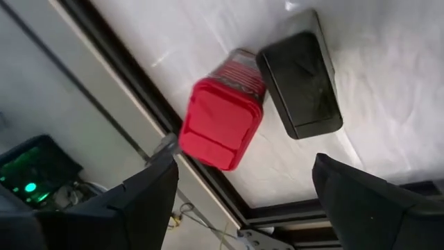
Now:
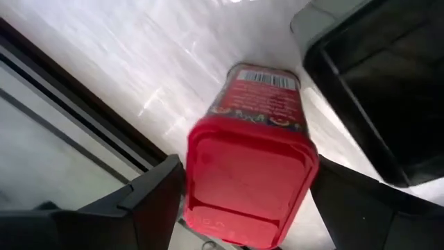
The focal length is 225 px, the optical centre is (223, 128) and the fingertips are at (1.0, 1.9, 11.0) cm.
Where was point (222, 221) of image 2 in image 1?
[201, 144]
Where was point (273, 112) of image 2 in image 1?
[245, 84]
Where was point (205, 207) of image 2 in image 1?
[193, 134]
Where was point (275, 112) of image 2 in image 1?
[246, 84]
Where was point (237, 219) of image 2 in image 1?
[211, 145]
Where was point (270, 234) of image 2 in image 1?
[229, 159]
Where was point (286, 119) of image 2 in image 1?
[252, 90]
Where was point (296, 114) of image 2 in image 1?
[260, 90]
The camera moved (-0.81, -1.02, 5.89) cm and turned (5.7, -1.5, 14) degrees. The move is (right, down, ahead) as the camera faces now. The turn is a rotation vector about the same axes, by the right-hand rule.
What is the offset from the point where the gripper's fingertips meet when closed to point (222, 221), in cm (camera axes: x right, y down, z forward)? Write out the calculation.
Match in image 1: (201, 144)
Lens distortion: small
With the camera's turn undone = (201, 144) rotated by (-5.7, 1.5, -14) degrees = (214, 171)
Shift in y = 171 - 221 = -50 px
Pixels from centre = 171 - 128 = 43 px
Depth = (focal length × move down - pixels from centre × move ahead) / shift = (225 × (-1.02) - 43 × 5.89) / (-50) = (-229.5 - 253.27) / (-50) = -482.77 / (-50) = 9.7 cm
Right of the camera = (x - centre x) × depth / focal length = (222 - 223) × 9.7 / 225 = 0.0 cm
Down from the camera = (y - centre y) × depth / focal length = (221 - 128) × 9.7 / 225 = 4.0 cm
Offset = (right, down, depth) - fingertips = (0.0, 4.0, 9.7) - (1.0, 1.9, 11.0) = (-1.0, 2.1, -1.3) cm
Is that point where the fingertips would close? maybe
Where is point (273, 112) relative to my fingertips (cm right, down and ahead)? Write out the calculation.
Match in image 1: (245, 84)
Lens distortion: small
With the camera's turn undone = (245, 84) rotated by (-5.7, 1.5, -14) degrees = (242, 102)
Shift in x = 242 - 273 = -31 px
Pixels from centre = 242 - 223 = 19 px
Depth = (focal length × move right - pixels from centre × move ahead) / shift = (225 × (-0.81) - 19 × 5.89) / (-31) = (-182.25 - 111.91) / (-31) = -294.16 / (-31) = 9.5 cm
Right of the camera = (x - centre x) × depth / focal length = (273 - 223) × 9.5 / 225 = 2.1 cm
Down from the camera = (y - centre y) × depth / focal length = (112 - 128) × 9.5 / 225 = -0.7 cm
Offset = (right, down, depth) - fingertips = (2.1, -0.7, 9.5) - (1.0, 1.9, 11.0) = (1.1, -2.6, -1.5) cm
Is that point where the fingertips would close? no
